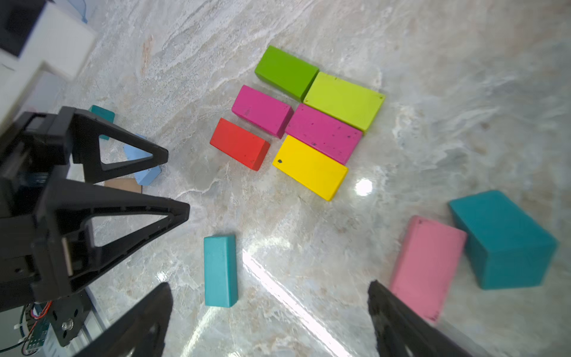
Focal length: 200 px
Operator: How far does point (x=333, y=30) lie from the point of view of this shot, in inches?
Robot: About 7.6 in.
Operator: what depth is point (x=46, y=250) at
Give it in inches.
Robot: About 4.0 in.
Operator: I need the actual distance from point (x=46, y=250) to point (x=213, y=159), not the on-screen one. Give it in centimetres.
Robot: About 14.6 cm.
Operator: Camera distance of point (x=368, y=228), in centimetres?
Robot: About 16.4 cm.
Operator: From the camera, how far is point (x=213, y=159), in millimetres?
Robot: About 228 mm.
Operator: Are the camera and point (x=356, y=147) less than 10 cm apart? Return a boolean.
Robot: False
